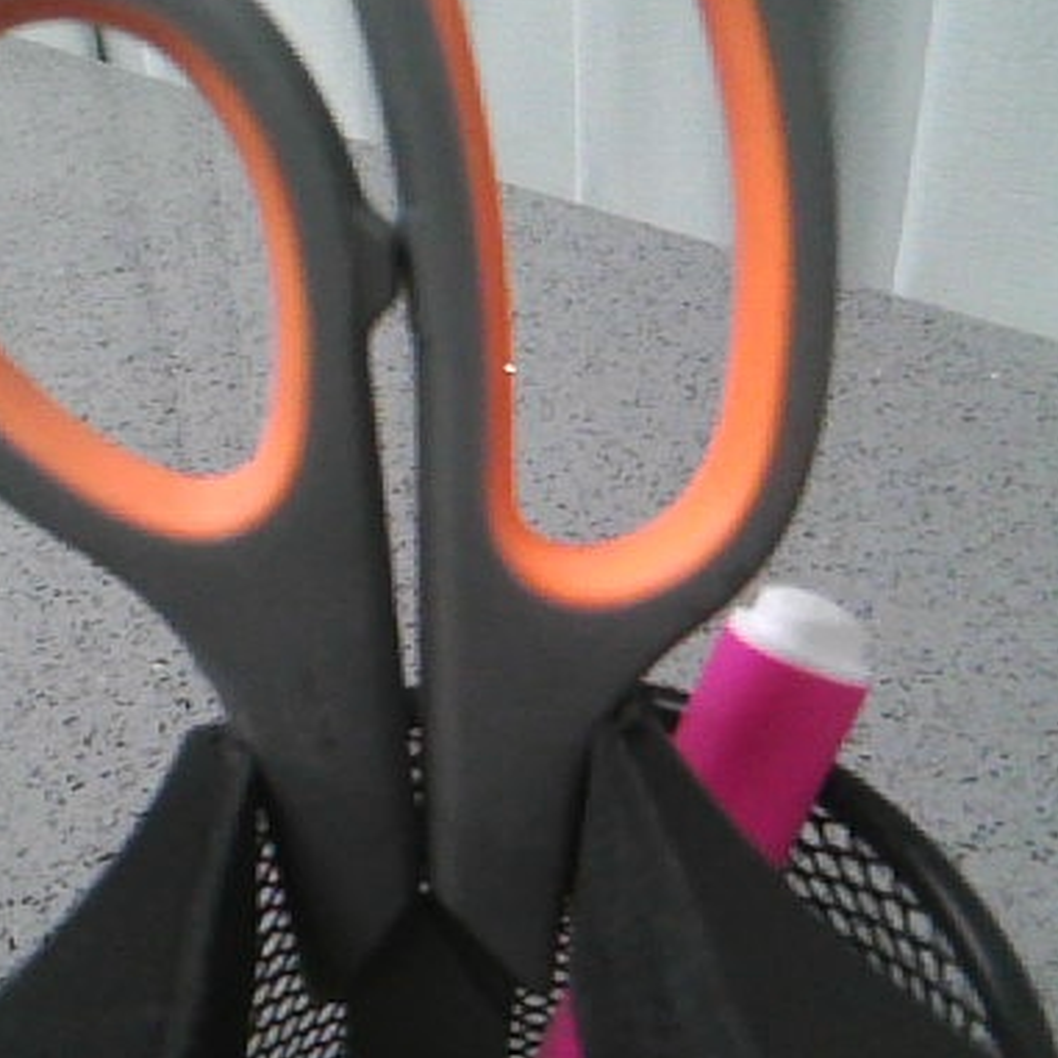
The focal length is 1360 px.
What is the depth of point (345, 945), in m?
0.11
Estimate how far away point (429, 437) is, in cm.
10.6
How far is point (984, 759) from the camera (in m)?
0.27
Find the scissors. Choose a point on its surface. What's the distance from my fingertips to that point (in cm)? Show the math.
Where the fingertips would meet: at (432, 829), depth ≈ 11.7 cm
Scissors: at (262, 556), depth ≈ 10.4 cm
Forward = object depth − fingertip depth = 10.4 − 11.7 = -1.3 cm
Right of the fingertips ≈ -1.3 cm
Down from the fingertips ≈ -2.4 cm
Distance = √(forward² + right² + down²) = √((-1.3)² + (-1.3)² + (-2.4)²) = 3.0 cm
